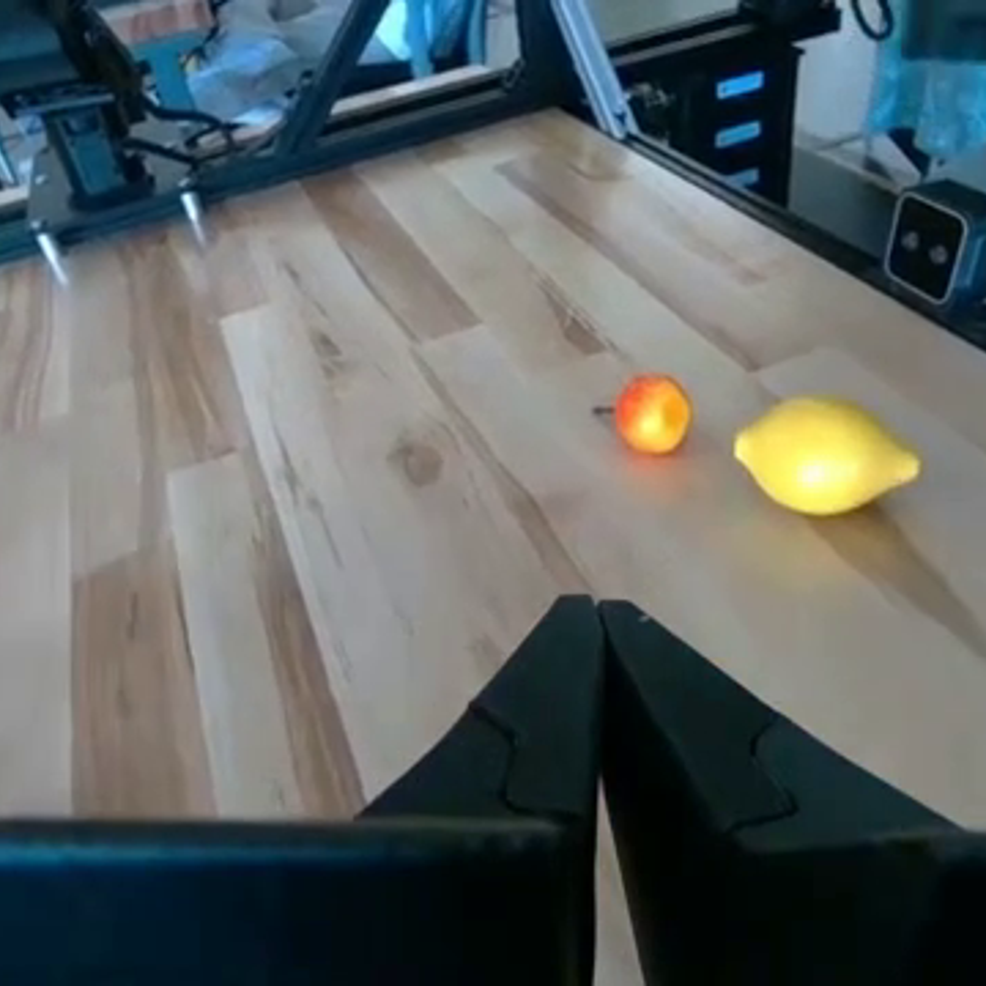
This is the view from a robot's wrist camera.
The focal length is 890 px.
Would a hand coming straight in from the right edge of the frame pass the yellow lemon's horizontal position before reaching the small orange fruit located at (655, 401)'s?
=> Yes.
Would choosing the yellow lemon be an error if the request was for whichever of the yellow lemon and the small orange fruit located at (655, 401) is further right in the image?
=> No.
